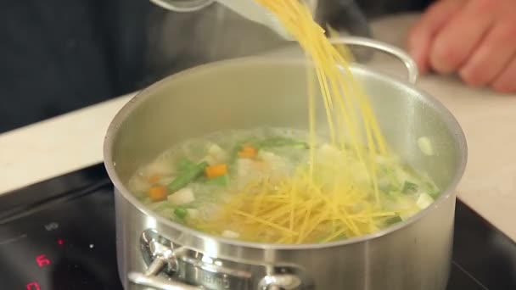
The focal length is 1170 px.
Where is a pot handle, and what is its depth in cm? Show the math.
Position in the image: (383, 49)
Opposite edges: (332, 37), (417, 67)
Span in pixels = √((417 - 332)² + (67 - 37)²) = 90 px
Real span ≈ 6.6 cm
Distance = focal length · real span / span in pixels = 1170 · 6.6 / 90 = 85.8 cm
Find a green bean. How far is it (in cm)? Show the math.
Position in the image: (187, 177)
Opposite edges: (168, 189), (207, 163)
Span in pixels = √((207 - 168)² + (189 - 163)²) = 47 px
Real span ≈ 3.5 cm
Distance = focal length · real span / span in pixels = 1170 · 3.5 / 47 = 87.1 cm
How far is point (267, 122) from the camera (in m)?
0.94
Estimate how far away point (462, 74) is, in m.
1.00
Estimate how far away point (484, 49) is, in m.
1.00
